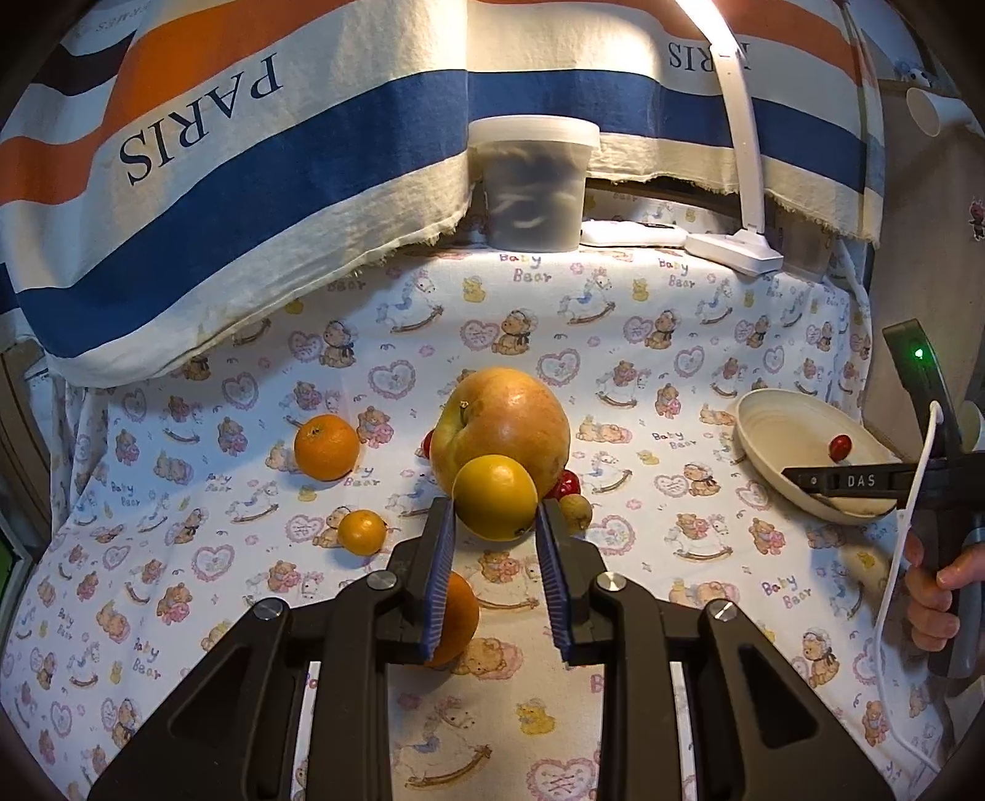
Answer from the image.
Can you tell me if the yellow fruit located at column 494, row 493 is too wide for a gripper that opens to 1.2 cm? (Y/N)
Y

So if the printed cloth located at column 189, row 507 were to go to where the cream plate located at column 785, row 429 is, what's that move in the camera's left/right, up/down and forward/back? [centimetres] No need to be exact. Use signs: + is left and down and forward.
-54, -6, 6

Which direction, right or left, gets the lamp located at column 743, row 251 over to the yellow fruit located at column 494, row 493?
left

